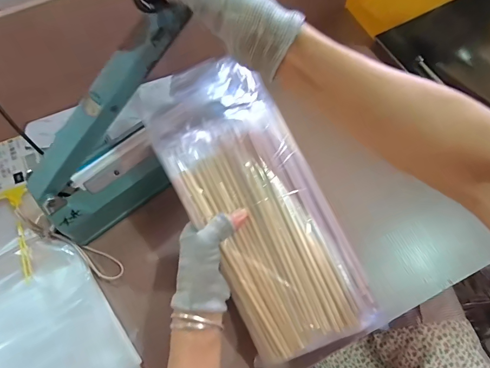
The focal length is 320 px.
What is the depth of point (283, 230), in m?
0.349
